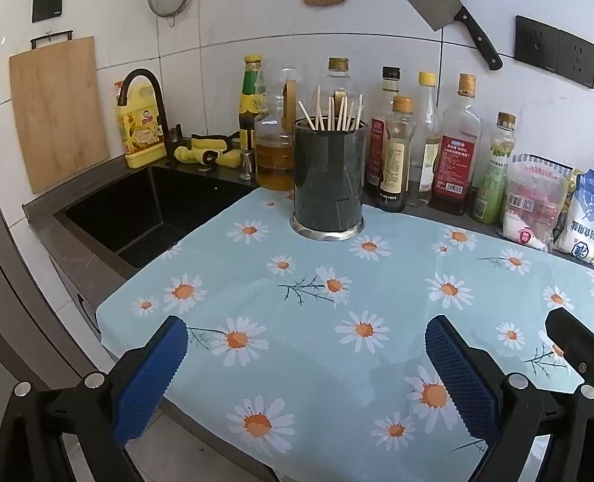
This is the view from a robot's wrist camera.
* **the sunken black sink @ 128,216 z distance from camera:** 73.2 centimetres
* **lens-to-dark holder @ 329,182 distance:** 39.0 centimetres
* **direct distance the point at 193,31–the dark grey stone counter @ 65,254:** 64.0 centimetres
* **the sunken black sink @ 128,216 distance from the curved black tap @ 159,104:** 31.6 centimetres
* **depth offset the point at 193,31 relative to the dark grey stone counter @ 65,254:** 20.9 centimetres
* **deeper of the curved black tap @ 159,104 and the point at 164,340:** The curved black tap @ 159,104
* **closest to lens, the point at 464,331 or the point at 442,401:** The point at 442,401
